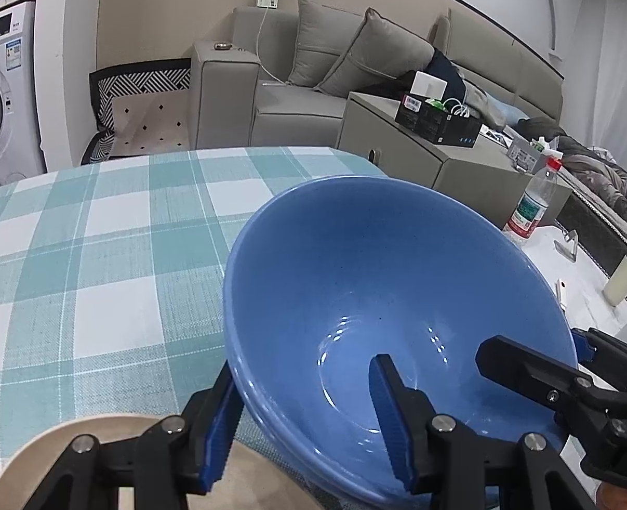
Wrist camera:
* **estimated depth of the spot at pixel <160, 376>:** 192 mm.
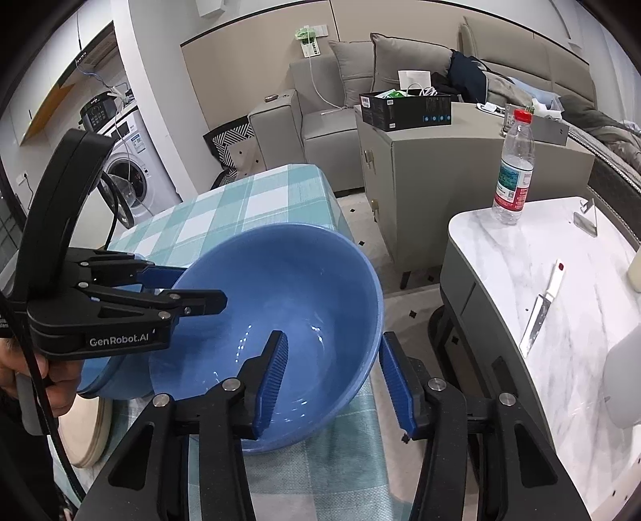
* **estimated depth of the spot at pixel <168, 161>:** 1072 mm.
